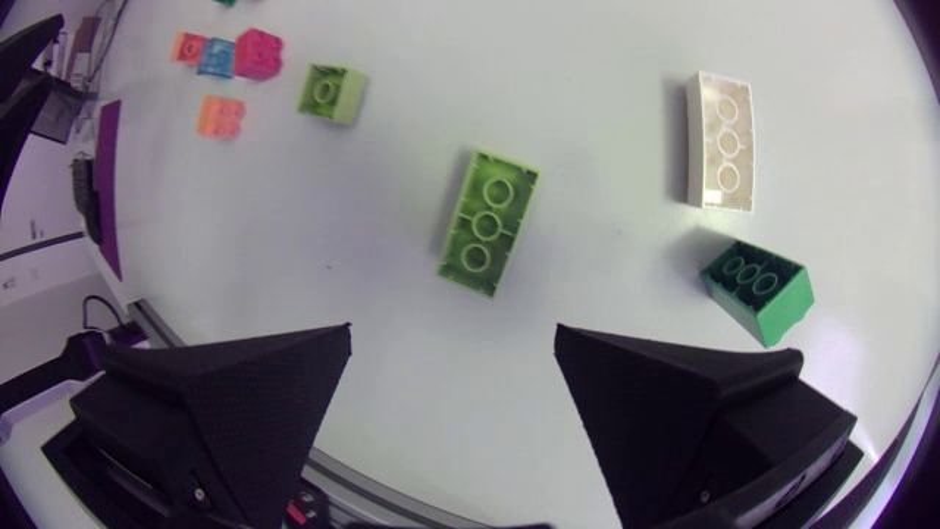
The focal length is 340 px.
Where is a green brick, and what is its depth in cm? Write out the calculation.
Location: (497, 188)
Edge pixels: (464, 285), (506, 160)
Size in the image = sqrt((506 - 464)^2 + (285 - 160)^2) = 132 px
Physical size: about 6.4 cm
Distance from the camera = focal length * physical size / size in the image = 340 * 6.4 / 132 = 16.5 cm
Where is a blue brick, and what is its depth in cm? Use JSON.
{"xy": [216, 49], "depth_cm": 18.0}
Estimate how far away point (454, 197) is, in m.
0.17
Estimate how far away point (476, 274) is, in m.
0.16
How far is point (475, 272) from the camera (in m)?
0.16
